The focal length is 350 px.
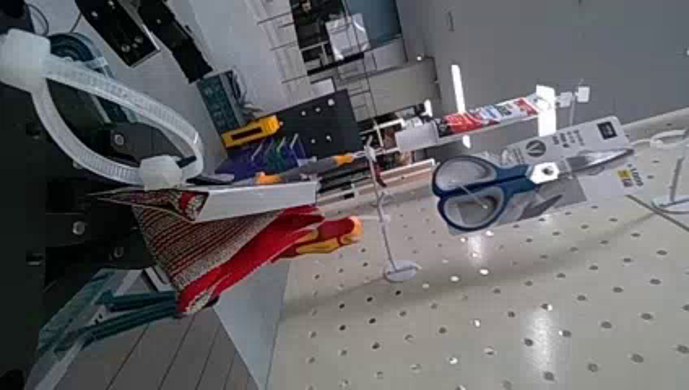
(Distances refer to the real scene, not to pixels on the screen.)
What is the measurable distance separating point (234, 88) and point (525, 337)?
2.992 meters

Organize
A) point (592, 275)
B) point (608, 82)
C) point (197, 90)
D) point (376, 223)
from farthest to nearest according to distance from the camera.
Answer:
1. point (197, 90)
2. point (608, 82)
3. point (376, 223)
4. point (592, 275)

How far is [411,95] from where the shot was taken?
576.5 centimetres

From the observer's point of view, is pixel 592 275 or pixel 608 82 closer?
pixel 592 275

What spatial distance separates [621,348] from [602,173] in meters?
0.145

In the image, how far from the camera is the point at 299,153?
9.960 feet

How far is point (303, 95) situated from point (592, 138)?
4.790 meters

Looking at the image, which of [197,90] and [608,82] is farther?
[197,90]

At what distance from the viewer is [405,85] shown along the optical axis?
18.729 ft

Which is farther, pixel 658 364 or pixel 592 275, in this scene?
pixel 592 275

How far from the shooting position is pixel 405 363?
0.913 ft

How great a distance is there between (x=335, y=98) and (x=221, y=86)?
39.87 inches

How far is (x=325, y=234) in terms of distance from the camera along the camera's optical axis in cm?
33.7

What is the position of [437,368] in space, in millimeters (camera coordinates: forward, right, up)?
(267, 70, -131)

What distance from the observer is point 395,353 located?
11.36 inches

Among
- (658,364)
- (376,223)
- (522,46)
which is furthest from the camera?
(522,46)

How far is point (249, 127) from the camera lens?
2.940 meters

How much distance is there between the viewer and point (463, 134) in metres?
0.469

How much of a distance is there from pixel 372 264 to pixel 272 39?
4328 mm

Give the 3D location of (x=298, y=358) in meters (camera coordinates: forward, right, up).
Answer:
(0.312, -0.043, -0.144)

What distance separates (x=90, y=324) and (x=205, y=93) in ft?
9.371

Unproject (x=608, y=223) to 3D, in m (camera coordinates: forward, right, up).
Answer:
(0.353, 0.266, -0.027)

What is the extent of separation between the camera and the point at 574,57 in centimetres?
245.0
